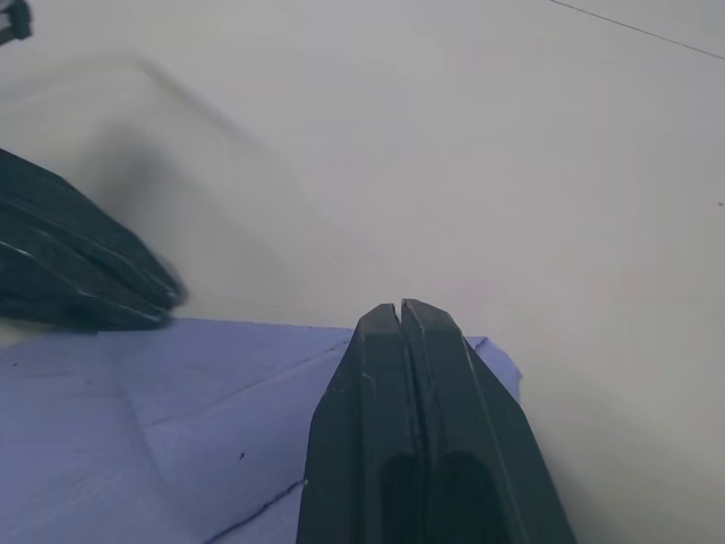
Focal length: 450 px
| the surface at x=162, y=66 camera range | 18.2 centimetres |
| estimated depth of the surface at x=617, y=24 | 18.2 centimetres |
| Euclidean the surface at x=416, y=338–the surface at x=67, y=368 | 8.4 centimetres |
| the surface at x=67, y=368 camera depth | 10.2 centimetres |
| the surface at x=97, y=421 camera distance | 9.6 centimetres |
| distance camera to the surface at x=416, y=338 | 7.4 centimetres |
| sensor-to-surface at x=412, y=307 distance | 8.7 centimetres |
